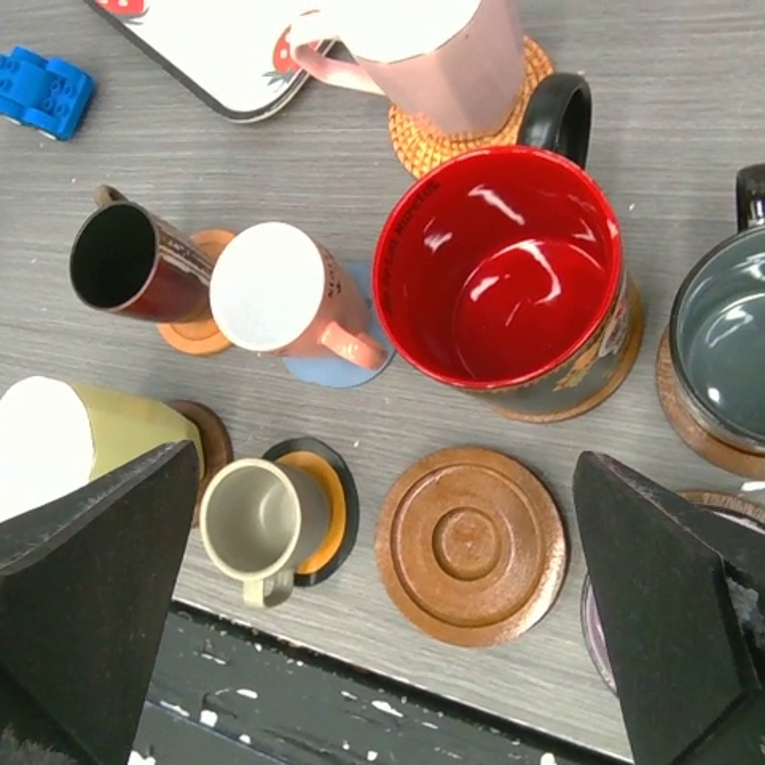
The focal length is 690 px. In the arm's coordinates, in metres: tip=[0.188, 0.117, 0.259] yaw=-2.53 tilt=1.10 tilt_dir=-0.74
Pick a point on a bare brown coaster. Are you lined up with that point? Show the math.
Bare brown coaster: at (466, 545)
Going straight down, the gripper lands at: (565, 490)
Offset right in the image ≈ -0.056 m
Offset up in the image ≈ -0.031 m
Image right, in the arm's axes = (cos(yaw), sin(yaw)) = (cos(-2.53), sin(-2.53)) = (-0.819, -0.574)
Image up, in the arm's axes = (-sin(yaw), cos(yaw)) = (0.574, -0.819)
Move = offset right * image right + offset up * image up = -0.056 * (-0.819, -0.574) + (-0.031) * (0.574, -0.819) = (0.028, 0.058) m
New position = tip + move = (0.188, 0.117) + (0.028, 0.058) = (0.216, 0.175) m
Distance to move = sqrt(0.028^2 + 0.058^2) = 0.064 m
Lined up (within 0.02 m)? 0.064 >= 0.02, so no
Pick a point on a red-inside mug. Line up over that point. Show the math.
Red-inside mug: at (502, 279)
Going straight down, the gripper lands at: (565, 490)
Offset right in the image ≈ -0.026 m
Offset up in the image ≈ 0.116 m
Image right, in the arm's axes = (cos(yaw), sin(yaw)) = (cos(-2.53), sin(-2.53)) = (-0.819, -0.574)
Image up, in the arm's axes = (-sin(yaw), cos(yaw)) = (0.574, -0.819)
Move = offset right * image right + offset up * image up = -0.026 * (-0.819, -0.574) + 0.116 * (0.574, -0.819) = (0.088, -0.080) m
New position = tip + move = (0.188, 0.117) + (0.088, -0.080) = (0.276, 0.037) m
Distance to move = sqrt(0.088^2 + (-0.080)^2) = 0.119 m
Lined up before moving (within 0.02 m)? 0.119 >= 0.02, so no
